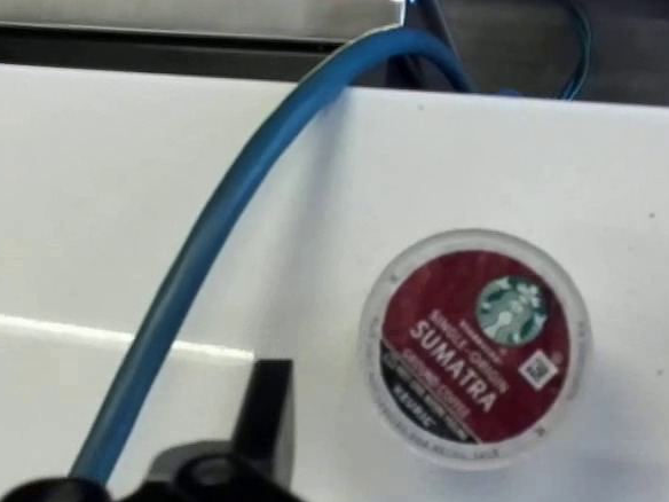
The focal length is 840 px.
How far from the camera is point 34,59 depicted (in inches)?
13.05

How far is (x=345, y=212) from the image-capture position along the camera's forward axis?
23.1cm

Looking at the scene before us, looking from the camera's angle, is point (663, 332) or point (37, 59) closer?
point (663, 332)

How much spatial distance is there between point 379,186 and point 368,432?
2.64 inches

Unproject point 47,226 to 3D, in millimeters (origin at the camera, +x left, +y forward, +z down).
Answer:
(86, 255, -7)

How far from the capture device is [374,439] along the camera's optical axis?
0.23 meters

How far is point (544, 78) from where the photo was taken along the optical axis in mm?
1106

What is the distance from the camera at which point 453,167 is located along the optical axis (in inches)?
8.84

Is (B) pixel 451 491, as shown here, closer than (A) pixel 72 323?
Yes

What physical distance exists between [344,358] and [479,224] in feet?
0.17

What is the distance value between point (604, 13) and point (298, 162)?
97.1cm

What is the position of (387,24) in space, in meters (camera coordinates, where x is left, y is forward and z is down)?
(-0.018, 0.288, -0.076)

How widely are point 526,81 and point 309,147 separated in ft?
3.06

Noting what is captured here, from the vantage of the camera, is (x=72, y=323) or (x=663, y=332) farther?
(x=72, y=323)

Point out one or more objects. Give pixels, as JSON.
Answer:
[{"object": "coffee pod", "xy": [474, 348]}, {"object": "blue cable", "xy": [203, 245]}]

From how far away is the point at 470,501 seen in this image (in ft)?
0.71

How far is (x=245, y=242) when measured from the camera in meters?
0.24

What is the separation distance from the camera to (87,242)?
0.25 meters
